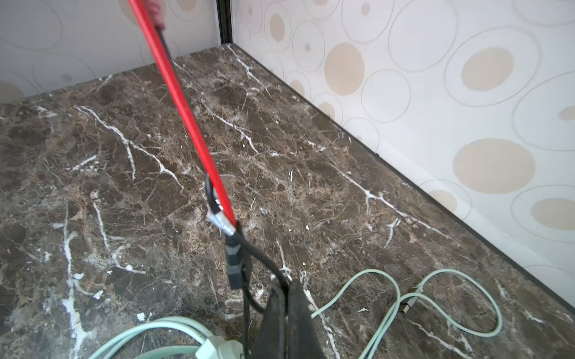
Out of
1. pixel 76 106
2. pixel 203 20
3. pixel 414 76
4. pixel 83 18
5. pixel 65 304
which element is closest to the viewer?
pixel 65 304

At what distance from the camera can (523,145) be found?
31.6cm

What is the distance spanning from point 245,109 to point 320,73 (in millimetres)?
210

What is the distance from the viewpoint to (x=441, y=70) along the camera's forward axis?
13.52 inches

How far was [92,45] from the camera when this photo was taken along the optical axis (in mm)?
481

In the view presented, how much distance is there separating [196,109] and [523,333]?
69.7cm

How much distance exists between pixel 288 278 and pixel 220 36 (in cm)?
72.8

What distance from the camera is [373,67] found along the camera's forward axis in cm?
41.9

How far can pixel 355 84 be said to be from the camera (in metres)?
0.463

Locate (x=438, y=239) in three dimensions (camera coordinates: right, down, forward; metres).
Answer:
(0.281, 0.108, 0.374)

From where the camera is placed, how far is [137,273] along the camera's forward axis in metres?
0.276

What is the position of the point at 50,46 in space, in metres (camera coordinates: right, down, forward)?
(-0.513, -0.266, 0.437)

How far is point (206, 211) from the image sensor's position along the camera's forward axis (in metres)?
0.337

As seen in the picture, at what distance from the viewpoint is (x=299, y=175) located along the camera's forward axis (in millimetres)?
404

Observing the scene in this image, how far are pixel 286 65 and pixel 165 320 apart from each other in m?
0.587

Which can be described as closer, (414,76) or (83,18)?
(414,76)

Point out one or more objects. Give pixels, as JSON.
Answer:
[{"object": "thin black lead", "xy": [263, 259]}, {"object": "taped joint", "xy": [222, 222]}, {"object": "black plug", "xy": [234, 261]}]

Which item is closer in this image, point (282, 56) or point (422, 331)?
point (422, 331)
